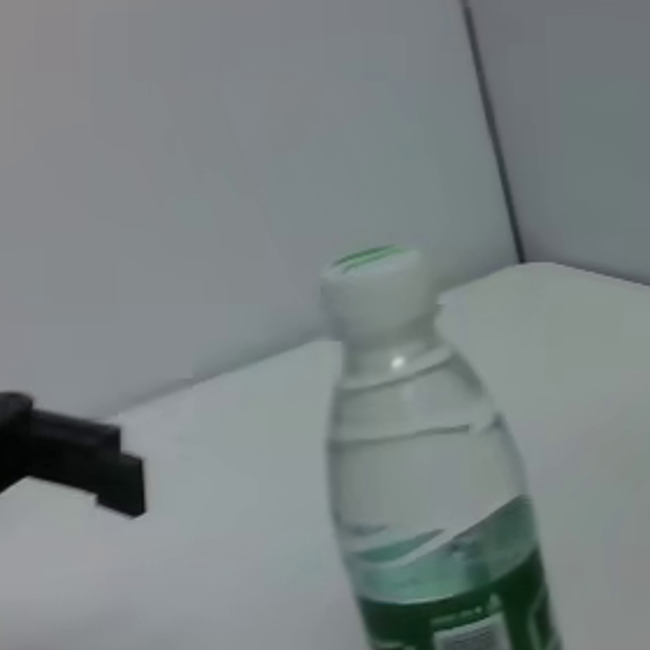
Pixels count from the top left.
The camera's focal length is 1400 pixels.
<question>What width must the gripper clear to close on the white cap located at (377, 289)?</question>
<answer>3.1 centimeters</answer>
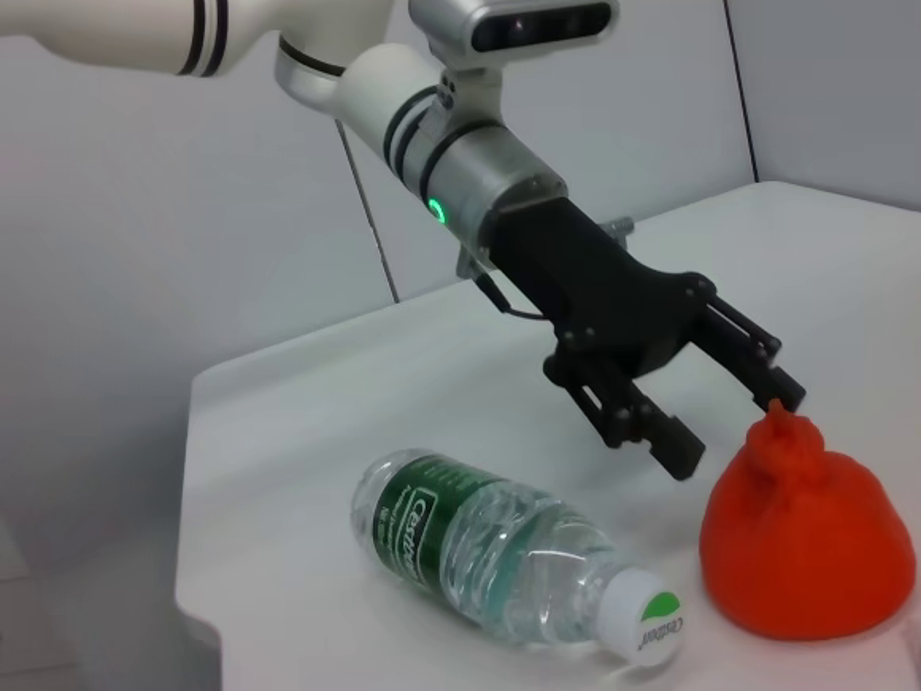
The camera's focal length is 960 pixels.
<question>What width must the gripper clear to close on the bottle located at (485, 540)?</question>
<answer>5.9 centimeters</answer>
